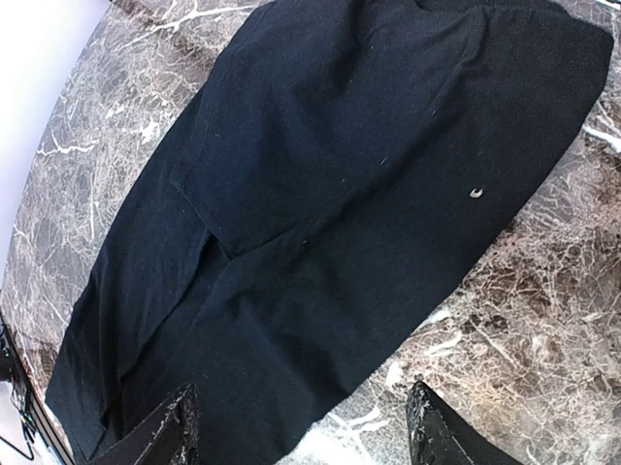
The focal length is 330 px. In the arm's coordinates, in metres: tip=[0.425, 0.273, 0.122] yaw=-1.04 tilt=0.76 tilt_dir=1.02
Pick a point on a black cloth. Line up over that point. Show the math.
Black cloth: pixel (363, 140)
Going straight down, the gripper lands at: (374, 352)
Error right in the picture ≈ 0.000 m
Error up in the picture ≈ 0.132 m
Picture right, in the arm's axes = (cos(yaw), sin(yaw)) = (cos(-1.04), sin(-1.04)) = (0.506, -0.862)
Picture up, in the arm's axes = (-sin(yaw), cos(yaw)) = (0.862, 0.506)
Move = error right × picture right + error up × picture up = 0.000 × (0.506, -0.862) + 0.132 × (0.862, 0.506) = (0.114, 0.067) m
Goal = tip + move = (0.425, 0.273) + (0.114, 0.067) = (0.539, 0.340) m
Distance to move = √(0.114² + 0.067²) = 0.132 m
Lined up before the move (within 0.02 m)? 0.132 ≥ 0.02, so no
